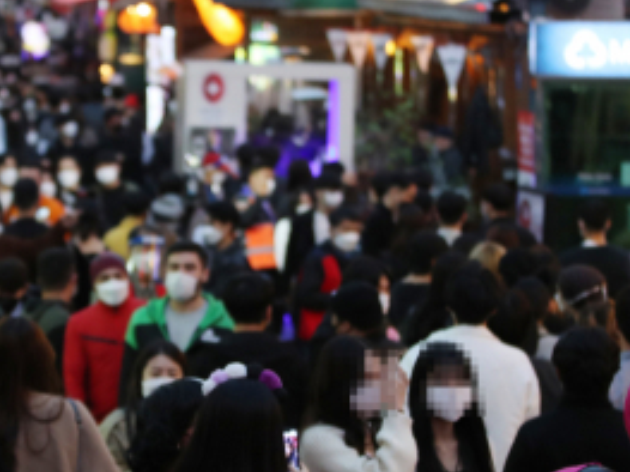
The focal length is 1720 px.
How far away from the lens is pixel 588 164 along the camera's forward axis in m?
18.3

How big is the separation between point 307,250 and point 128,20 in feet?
73.5

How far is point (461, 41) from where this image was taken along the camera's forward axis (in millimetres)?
24474

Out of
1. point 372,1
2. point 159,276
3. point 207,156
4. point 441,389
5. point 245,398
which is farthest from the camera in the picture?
point 372,1

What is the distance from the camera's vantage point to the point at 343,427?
564 cm

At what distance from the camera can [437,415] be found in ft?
20.9

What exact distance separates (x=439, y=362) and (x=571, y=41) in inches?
452

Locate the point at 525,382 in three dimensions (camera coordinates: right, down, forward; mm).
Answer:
(866, 601, 7092)

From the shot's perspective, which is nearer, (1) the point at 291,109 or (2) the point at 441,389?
(2) the point at 441,389

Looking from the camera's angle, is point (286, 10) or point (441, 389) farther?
point (286, 10)

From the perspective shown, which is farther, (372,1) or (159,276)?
(372,1)

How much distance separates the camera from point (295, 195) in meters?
15.3

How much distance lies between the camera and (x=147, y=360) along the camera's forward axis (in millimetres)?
7059

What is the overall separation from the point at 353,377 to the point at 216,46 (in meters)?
29.5

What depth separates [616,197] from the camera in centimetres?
1776

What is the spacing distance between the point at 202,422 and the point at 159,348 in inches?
106

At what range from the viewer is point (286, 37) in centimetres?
3174

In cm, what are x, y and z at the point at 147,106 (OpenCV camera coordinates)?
(-323, -249, 3312)

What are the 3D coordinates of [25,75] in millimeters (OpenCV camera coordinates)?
(-7938, -4395, 47071)

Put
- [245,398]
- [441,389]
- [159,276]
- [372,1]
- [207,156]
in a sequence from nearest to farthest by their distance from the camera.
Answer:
[245,398], [441,389], [159,276], [207,156], [372,1]

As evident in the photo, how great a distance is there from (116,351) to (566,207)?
30.3ft

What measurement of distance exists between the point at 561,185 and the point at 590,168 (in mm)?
428

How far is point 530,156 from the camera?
17773 millimetres
